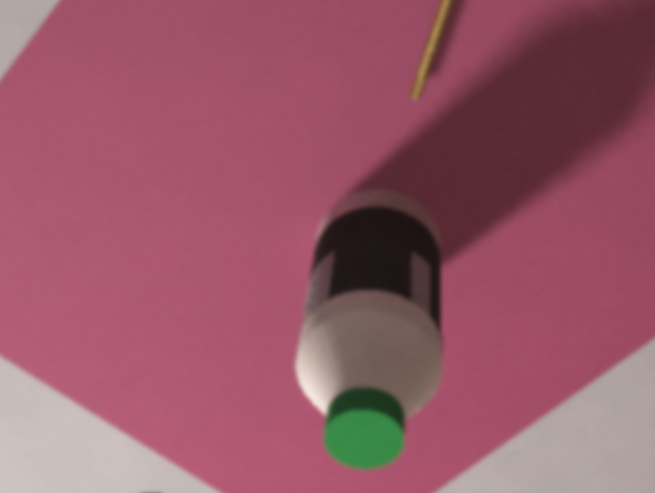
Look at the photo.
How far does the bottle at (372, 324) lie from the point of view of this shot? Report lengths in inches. 15.3 inches
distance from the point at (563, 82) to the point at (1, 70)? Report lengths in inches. 9.4 inches
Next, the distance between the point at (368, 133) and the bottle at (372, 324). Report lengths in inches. 4.1 inches
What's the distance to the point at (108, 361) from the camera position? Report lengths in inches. 21.2 inches
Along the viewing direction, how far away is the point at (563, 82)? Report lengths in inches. 17.1 inches
